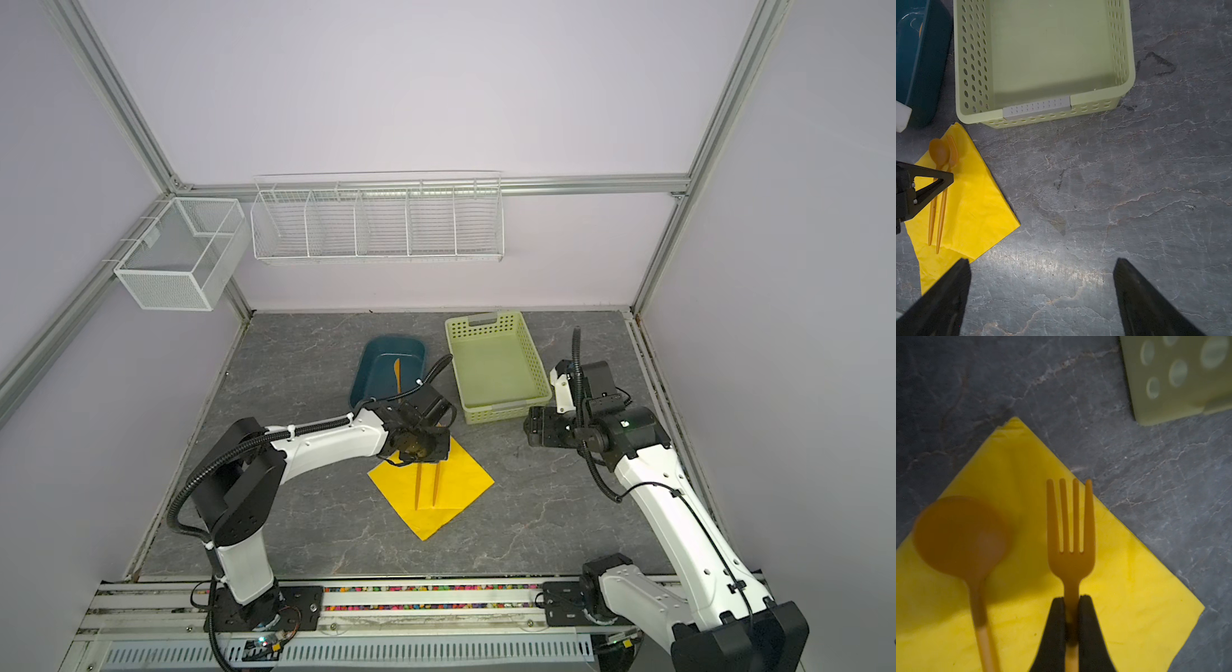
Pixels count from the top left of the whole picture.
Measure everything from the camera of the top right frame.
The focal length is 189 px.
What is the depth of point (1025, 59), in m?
0.306
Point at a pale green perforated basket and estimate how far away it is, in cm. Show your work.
Pixel: (1031, 109)
Edges: (955, 64), (1134, 61)
Size in the image = sqrt((1134 - 955)^2 + (64 - 61)^2) = 179 px
Real size: about 21.3 cm
Distance = focal length * real size / size in the image = 189 * 21.3 / 179 = 22.5 cm
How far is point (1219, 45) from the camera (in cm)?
23.7
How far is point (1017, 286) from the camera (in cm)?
28.5
